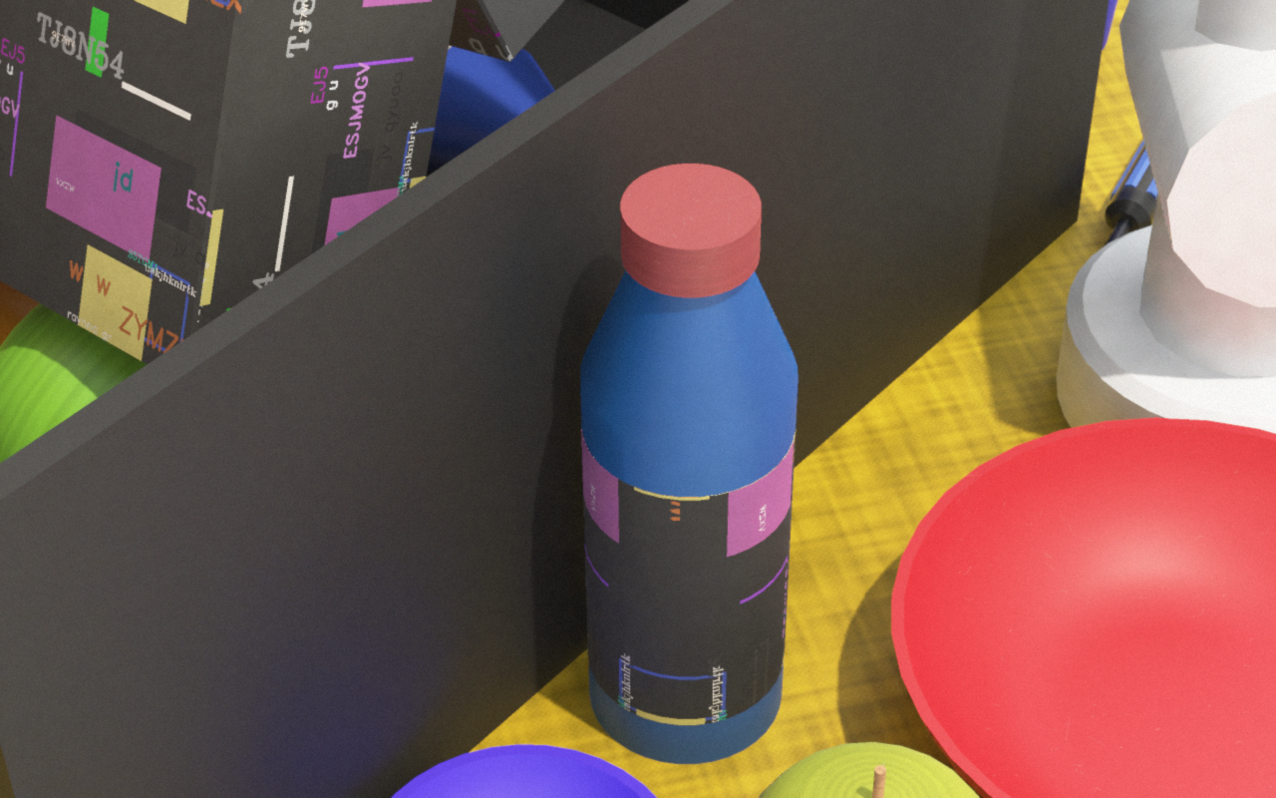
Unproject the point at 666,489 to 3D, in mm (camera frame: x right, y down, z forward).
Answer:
(6, 20, 549)

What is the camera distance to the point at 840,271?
0.66m

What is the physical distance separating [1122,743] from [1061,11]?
21.2 cm

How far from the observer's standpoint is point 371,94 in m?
0.53

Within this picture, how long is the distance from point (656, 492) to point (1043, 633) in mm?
138

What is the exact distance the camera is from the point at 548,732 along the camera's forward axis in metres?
0.62

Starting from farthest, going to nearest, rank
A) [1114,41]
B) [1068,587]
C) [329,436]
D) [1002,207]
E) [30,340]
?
[1114,41] > [1002,207] > [1068,587] > [30,340] > [329,436]

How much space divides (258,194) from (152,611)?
0.298 ft

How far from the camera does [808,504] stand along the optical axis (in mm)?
679

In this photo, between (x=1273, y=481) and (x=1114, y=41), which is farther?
(x=1114, y=41)

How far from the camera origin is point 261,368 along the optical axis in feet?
1.58

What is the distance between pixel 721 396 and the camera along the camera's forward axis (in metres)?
0.54

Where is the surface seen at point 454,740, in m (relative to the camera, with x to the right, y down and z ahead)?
(-0.045, 0.084, 0.606)

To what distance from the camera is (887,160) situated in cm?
65.2

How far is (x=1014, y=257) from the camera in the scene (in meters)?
0.75

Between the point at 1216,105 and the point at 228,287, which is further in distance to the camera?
the point at 1216,105

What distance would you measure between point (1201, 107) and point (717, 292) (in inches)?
6.02

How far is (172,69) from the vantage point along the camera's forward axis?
0.51 m

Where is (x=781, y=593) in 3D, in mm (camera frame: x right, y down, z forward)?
(34, 46, 591)

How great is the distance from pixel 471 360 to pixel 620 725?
12.0cm

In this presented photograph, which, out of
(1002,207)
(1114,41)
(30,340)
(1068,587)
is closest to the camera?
(30,340)

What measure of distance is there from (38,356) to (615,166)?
13.8 centimetres

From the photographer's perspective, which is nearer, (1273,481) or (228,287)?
(228,287)
